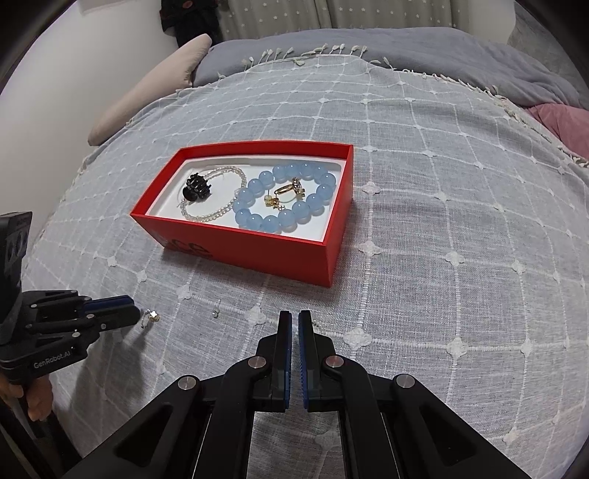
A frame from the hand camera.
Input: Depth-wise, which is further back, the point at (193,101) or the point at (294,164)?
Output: The point at (193,101)
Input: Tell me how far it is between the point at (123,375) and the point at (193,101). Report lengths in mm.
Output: 667 millimeters
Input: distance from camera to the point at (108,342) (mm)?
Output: 167 millimeters
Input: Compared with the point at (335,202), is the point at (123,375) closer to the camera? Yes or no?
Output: No
